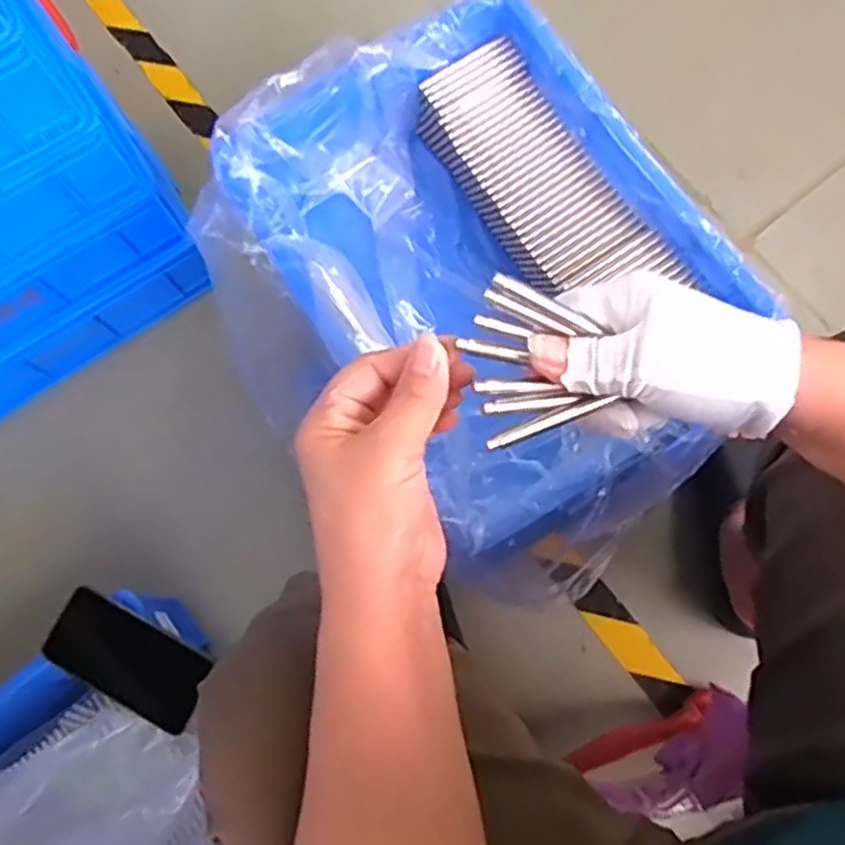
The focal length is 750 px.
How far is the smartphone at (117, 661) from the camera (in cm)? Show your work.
Opposite edges: (57, 619), (197, 702)
Actual size parallel to the image plane ≈ 15.6 cm
Apparent size = √((197 − 57)² + (702 − 619)²) = 163 px
Distance from the camera = focal length × actual size ÷ apparent size = 750 × 15.6 ÷ 163 = 71.8 cm
